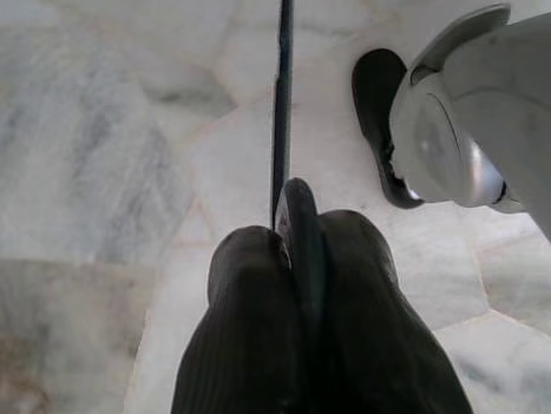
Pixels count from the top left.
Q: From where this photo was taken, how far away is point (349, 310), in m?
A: 0.065 m
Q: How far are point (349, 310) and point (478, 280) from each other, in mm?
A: 645 mm
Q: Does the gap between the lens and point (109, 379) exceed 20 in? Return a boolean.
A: True
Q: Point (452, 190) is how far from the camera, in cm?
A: 29.4 cm
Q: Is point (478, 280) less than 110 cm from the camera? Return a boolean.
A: True
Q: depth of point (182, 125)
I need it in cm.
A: 63.4 cm
